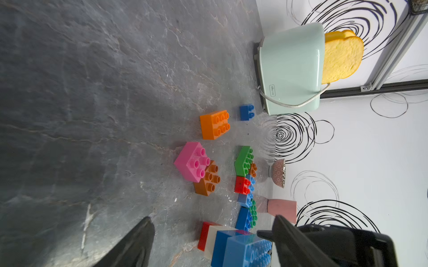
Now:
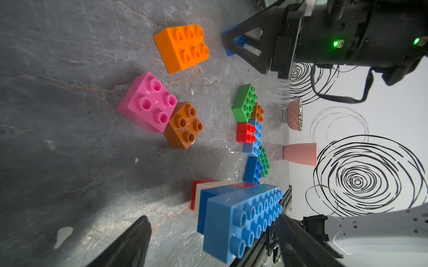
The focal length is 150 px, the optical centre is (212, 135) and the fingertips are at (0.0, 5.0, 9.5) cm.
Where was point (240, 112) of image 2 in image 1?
[240, 167]
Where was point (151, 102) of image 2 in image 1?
[198, 163]
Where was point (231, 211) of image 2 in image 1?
[245, 249]
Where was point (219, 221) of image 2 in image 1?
[235, 258]
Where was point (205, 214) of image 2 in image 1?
[224, 251]
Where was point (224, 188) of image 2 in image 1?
[231, 232]
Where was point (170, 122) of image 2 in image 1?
[203, 175]
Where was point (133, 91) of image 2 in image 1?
[189, 154]
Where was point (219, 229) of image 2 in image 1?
[233, 264]
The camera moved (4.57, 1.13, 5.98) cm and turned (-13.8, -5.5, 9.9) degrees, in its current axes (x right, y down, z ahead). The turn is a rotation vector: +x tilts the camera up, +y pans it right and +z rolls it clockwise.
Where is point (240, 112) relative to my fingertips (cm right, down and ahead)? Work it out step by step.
In image 1: (240, 167)
Lens distortion: small
With the camera's turn undone = (240, 167) rotated by (13.8, 5.5, -9.9) degrees = (257, 124)
Parallax in x = 257 - 240 = 17 px
Pixels from centre = 257 - 212 = 45 px
Depth = (focal length * move right - pixels from centre * move ahead) / parallax = (150 * 4.57 - 45 * 5.98) / 17 = (685.5 - 269.1) / 17 = 416.4 / 17 = 24.5 cm
Right of the camera ≈ 4.6 cm
Down from the camera ≈ -3.5 cm
Offset = (right, down, depth) - fingertips = (4.6, -3.5, 24.5) - (0.0, 5.0, 9.5) = (4.6, -8.5, 15.0) cm
Between the fingers? no
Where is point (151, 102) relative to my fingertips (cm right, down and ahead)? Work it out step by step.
In image 1: (198, 163)
Lens distortion: small
With the camera's turn undone = (198, 163) rotated by (13.8, 5.5, -9.9) degrees = (214, 127)
Parallax in x = 214 - 151 = 63 px
Pixels from centre = 214 - 212 = 2 px
Depth = (focal length * move right - pixels from centre * move ahead) / parallax = (150 * 4.57 - 2 * 5.98) / 63 = (685.5 - 11.96) / 63 = 673.54 / 63 = 10.7 cm
Right of the camera ≈ -4.4 cm
Down from the camera ≈ -2.2 cm
Offset = (right, down, depth) - fingertips = (-4.4, -2.2, 10.7) - (0.0, 5.0, 9.5) = (-4.4, -7.2, 1.2) cm
Between the fingers? no
